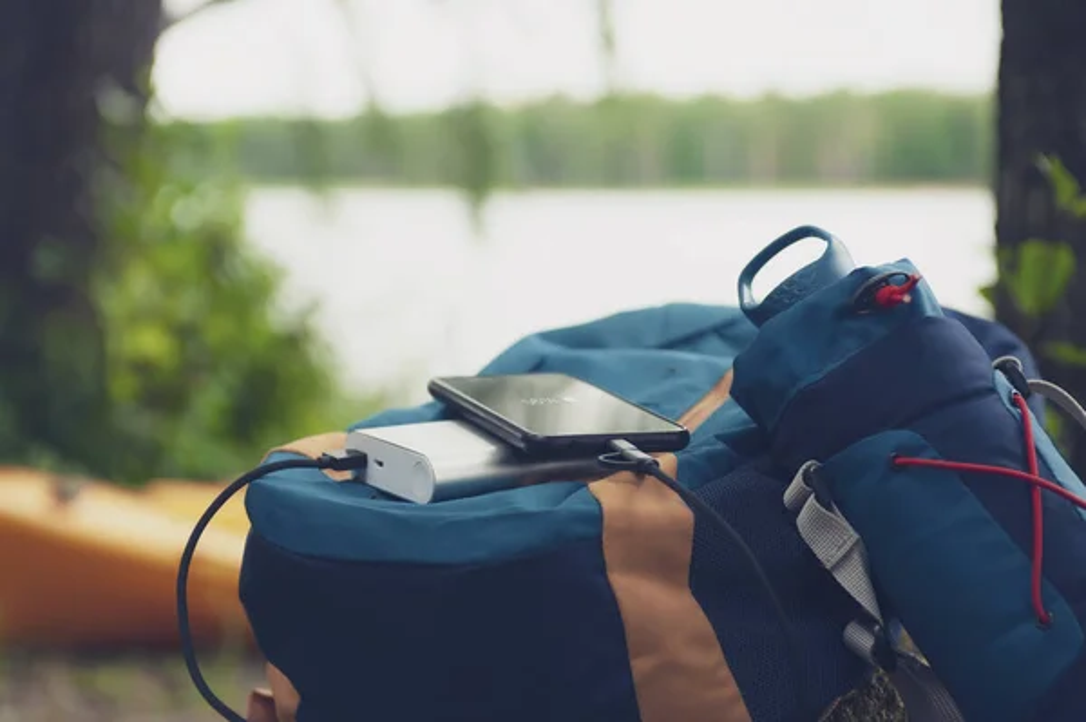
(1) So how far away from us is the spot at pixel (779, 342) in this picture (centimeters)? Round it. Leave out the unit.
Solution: 103
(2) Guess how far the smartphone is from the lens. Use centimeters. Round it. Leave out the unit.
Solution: 108
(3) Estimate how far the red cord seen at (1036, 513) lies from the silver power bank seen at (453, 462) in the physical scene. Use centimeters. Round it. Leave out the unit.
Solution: 28
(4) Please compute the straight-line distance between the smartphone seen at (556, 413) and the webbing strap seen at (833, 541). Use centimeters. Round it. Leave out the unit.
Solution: 16
